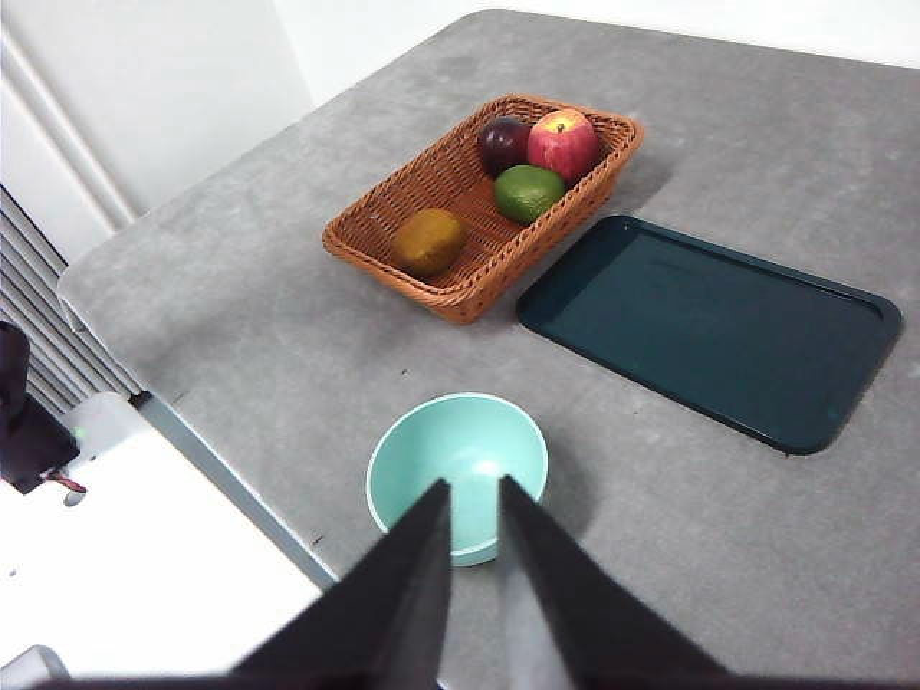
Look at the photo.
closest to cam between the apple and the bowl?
bowl

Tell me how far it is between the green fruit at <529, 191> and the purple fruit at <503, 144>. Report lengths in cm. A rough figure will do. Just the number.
8

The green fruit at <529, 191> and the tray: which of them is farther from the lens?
green fruit

